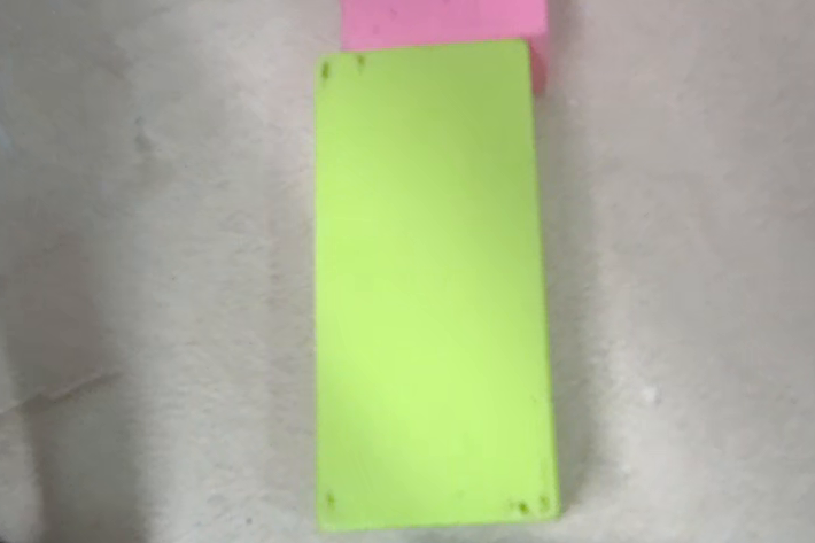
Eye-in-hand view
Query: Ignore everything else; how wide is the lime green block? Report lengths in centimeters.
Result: Around 2.9 cm across.
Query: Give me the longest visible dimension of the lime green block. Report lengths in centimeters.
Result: I'd guess 5.9 cm.
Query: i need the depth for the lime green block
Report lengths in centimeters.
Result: Approximately 9.7 cm.
